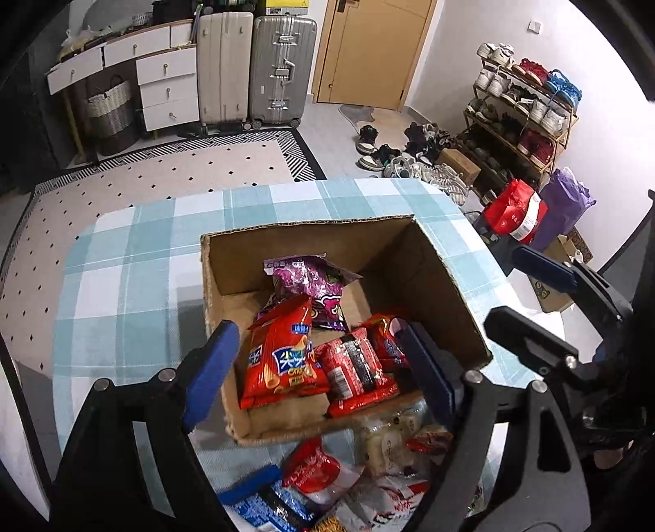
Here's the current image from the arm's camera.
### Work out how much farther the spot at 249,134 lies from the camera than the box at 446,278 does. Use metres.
about 1.14 m

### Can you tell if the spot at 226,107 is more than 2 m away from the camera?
no

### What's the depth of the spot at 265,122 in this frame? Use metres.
about 1.37 m

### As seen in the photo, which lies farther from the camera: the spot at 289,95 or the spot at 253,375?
the spot at 289,95

